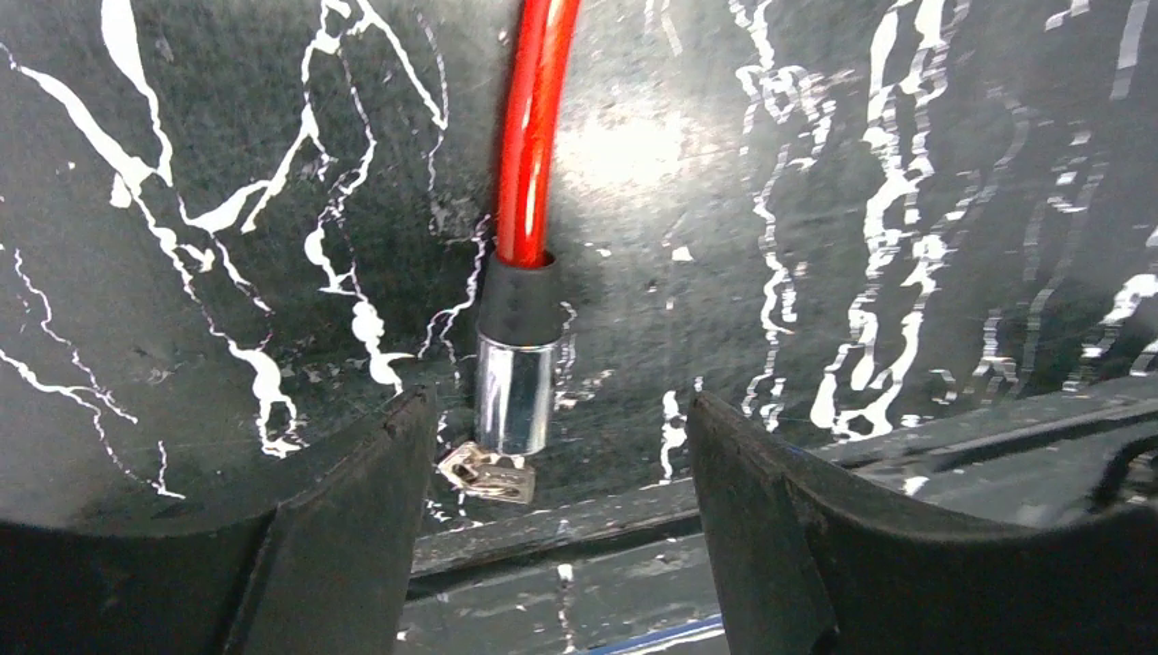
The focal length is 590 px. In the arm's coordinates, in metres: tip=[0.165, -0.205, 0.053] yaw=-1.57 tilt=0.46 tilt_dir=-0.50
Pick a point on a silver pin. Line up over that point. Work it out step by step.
Silver pin: at (518, 395)
Where the gripper would land: (542, 360)
Offset right in the picture ≈ -0.007 m
Offset up in the picture ≈ -0.011 m
Picture right, in the arm's axes = (cos(yaw), sin(yaw)) = (cos(-1.57), sin(-1.57)) = (0.001, -1.000)
Picture up, in the arm's axes = (-sin(yaw), cos(yaw)) = (1.000, 0.001)
Move = offset right · picture right + offset up · picture up = -0.007 · (0.001, -1.000) + (-0.011) · (1.000, 0.001) = (-0.011, 0.007) m
New position = tip + move = (0.165, -0.205) + (-0.011, 0.007) = (0.154, -0.198) m
Length of the move = √((-0.011)² + 0.007²) = 0.013 m
Lined up already (within 0.02 m)? 0.013 < 0.02, so yes
